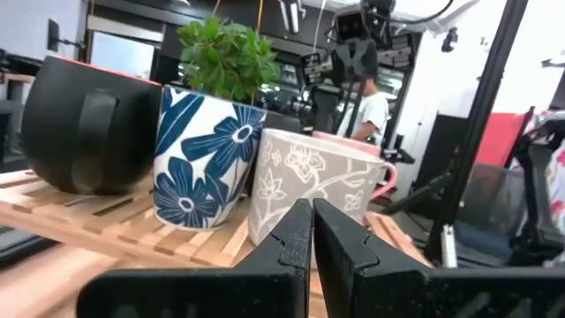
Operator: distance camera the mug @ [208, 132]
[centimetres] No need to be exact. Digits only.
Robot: 21
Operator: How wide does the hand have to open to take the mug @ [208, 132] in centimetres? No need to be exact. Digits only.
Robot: 8
